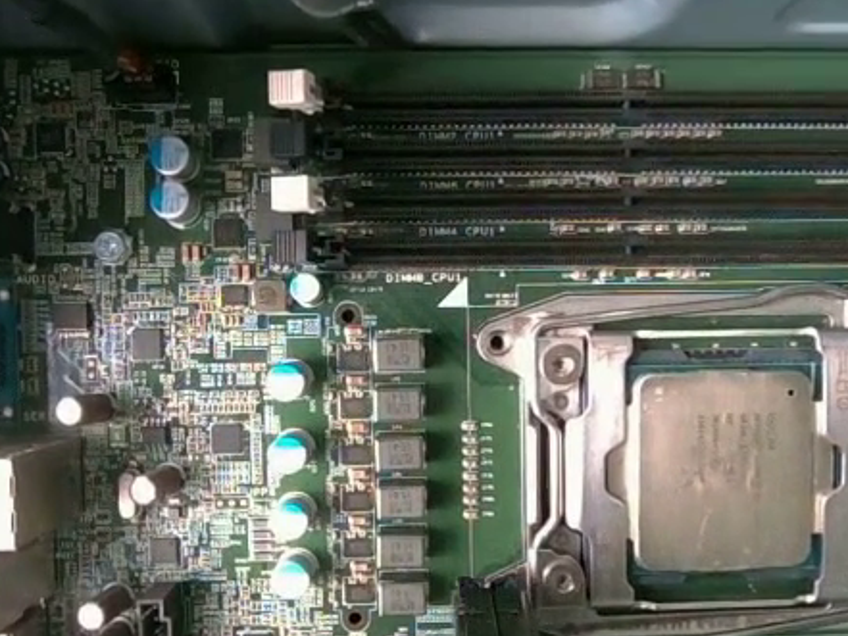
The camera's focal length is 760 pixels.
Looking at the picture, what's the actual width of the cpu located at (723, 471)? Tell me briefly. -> Around 4.1 cm across.
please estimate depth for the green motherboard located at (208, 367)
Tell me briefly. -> 16.6 cm from the camera.
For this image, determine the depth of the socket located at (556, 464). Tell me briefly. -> Looks like 16.4 cm.
